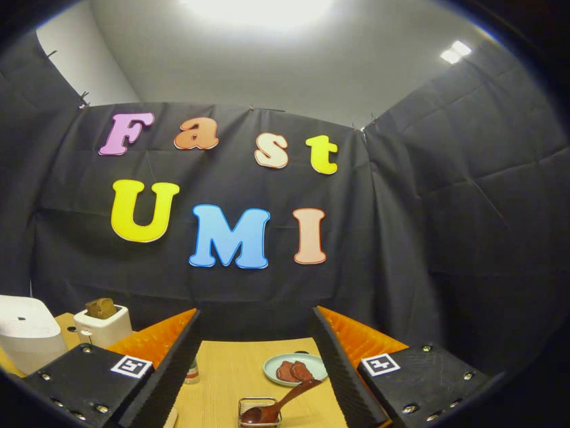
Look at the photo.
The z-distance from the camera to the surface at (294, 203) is 42.2 inches.
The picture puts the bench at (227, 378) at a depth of 17.0 inches.
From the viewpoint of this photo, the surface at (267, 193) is 41.0 inches away.
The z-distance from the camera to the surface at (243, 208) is 38.8 inches.
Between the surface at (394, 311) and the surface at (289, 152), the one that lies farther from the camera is the surface at (289, 152).
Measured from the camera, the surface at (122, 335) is 17.3 inches away.
